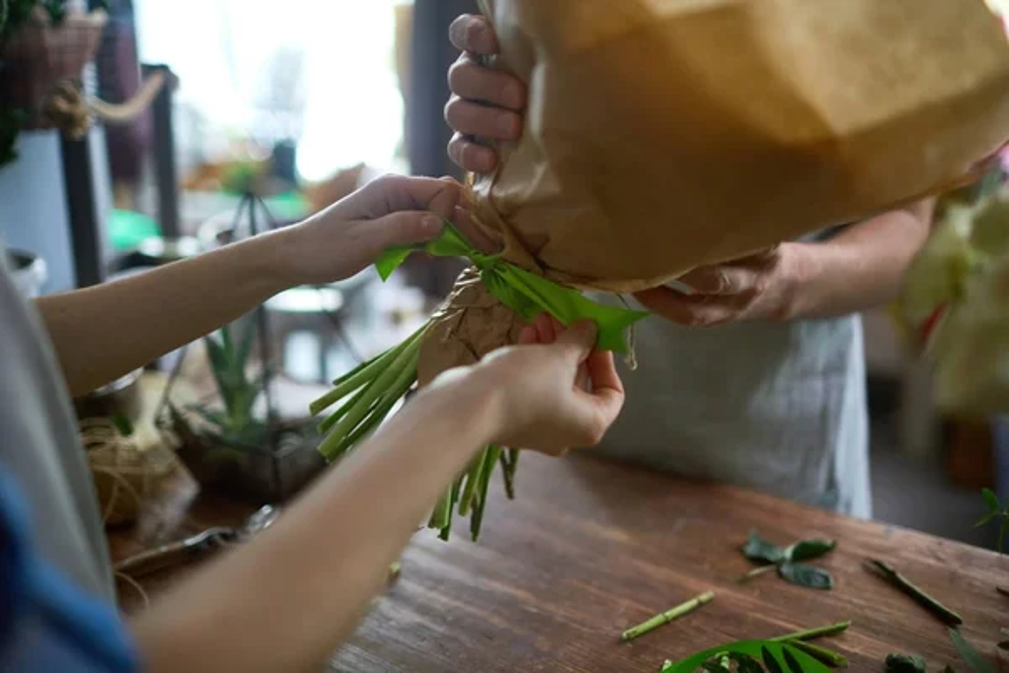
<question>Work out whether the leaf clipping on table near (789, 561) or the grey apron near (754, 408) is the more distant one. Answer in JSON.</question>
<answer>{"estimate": "grey apron"}</answer>
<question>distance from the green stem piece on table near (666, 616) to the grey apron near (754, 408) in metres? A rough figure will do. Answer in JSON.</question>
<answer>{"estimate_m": 0.33}</answer>
